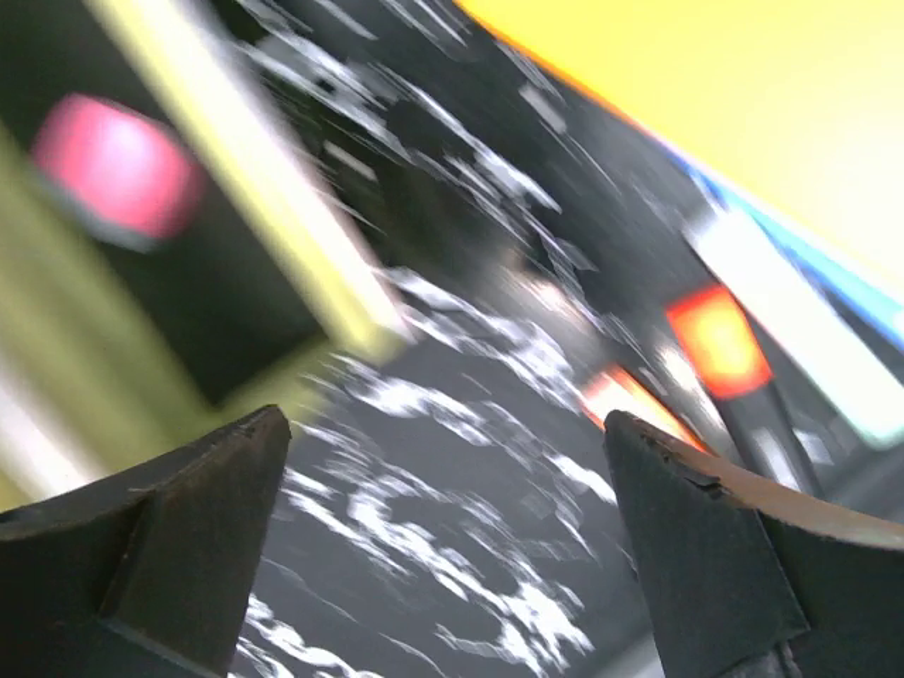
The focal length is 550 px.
> How long is the orange-capped marker at pixel <708, 321> please?
1.9 in
> How far does the camera sit from the orange-capped marker at pixel <708, 321>?
8.9 in
